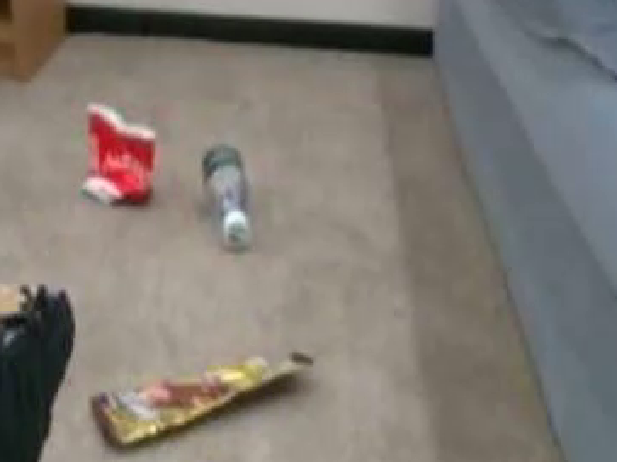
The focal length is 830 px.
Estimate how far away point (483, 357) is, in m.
0.941
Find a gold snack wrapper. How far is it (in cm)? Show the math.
Position in the image: (136, 415)
Opposite edges: (99, 424), (292, 378)
Size in the image = sqrt((292 - 99)^2 + (424 - 378)^2) = 198 px
Physical size ≈ 20.4 cm
Depth = focal length * physical size / size in the image = 830 * 20.4 / 198 = 85.5 cm
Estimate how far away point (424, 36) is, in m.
1.885
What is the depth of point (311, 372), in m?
0.893
